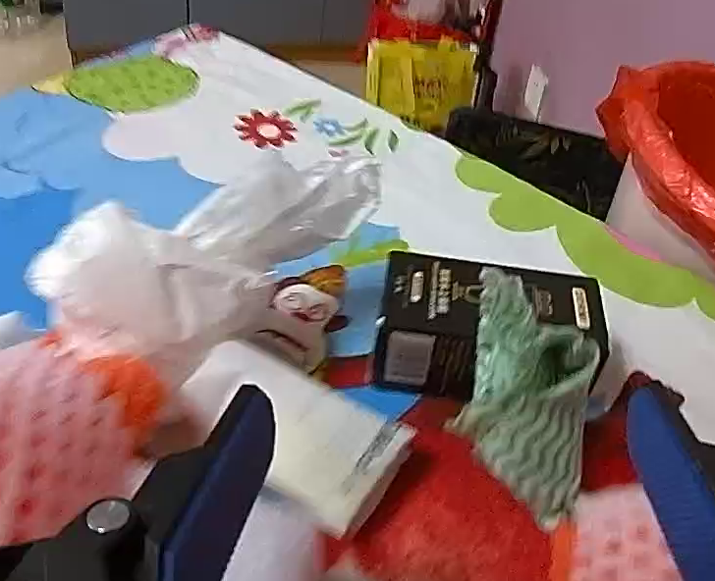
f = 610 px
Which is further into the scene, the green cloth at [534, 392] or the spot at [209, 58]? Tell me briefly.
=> Farther: the spot at [209, 58]
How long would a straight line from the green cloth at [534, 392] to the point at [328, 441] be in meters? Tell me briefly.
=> Around 0.066 m.
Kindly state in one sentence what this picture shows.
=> The picture shows a gripper positioned over a brightly patterned table that holds assorted household items, including a green cloth and a black box.
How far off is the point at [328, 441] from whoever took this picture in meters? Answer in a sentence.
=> It's roughly 0.188 m from the lens.
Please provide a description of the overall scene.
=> The view shows a table with a colourful cartoon-style covering, on which lie crumpled white plastic, a black box with printed labels, a pale rectangular packet and a green wavy-patterned cloth. Two dark blue gripper fingers are visible at the lower edge of the image. In the background there are a purple wall, a yellow bag and a bin lined with a red bag.
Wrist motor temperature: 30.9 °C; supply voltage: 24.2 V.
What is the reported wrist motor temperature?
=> 30.9 °C
